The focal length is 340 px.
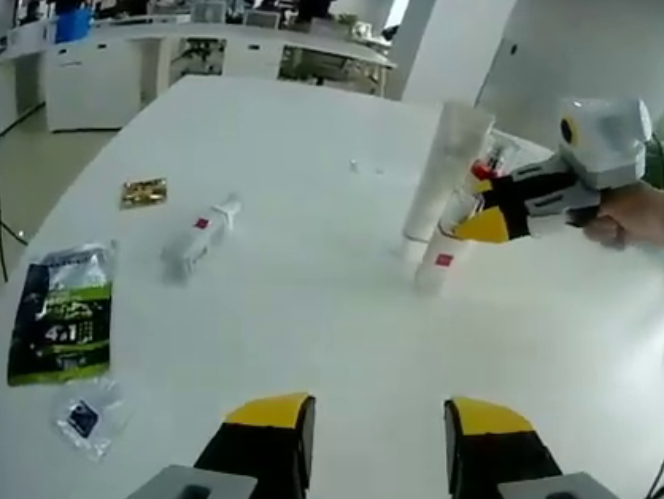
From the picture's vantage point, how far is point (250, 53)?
191.1 centimetres

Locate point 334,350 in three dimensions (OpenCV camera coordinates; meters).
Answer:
(0.001, 0.084, 0.272)

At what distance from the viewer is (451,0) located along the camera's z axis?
6.337 ft

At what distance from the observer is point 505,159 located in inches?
12.27

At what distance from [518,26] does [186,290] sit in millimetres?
3743

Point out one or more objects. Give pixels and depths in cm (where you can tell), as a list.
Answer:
- gold packet (143, 191): 38.7 cm
- white bottle (434, 259): 31.5 cm
- small blue sachet (86, 417)
- white table (324, 340): 27.8 cm
- tall tube (439, 162): 30.7 cm
- small white tube (205, 234): 31.3 cm

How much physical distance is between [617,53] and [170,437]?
10.254 feet

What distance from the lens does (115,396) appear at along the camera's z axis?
0.640 feet

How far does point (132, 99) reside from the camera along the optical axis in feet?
6.77

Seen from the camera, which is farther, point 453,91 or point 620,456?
point 453,91

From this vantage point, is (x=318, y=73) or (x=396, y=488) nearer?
(x=396, y=488)

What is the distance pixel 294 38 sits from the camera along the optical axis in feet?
7.34

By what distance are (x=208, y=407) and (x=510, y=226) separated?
10.73 inches

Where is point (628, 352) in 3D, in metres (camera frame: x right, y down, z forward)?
(0.405, 0.148, 0.316)

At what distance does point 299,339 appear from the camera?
0.900 feet

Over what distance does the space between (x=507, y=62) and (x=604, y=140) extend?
3.46m

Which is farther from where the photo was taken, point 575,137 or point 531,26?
point 531,26

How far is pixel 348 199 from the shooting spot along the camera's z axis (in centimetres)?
46.4
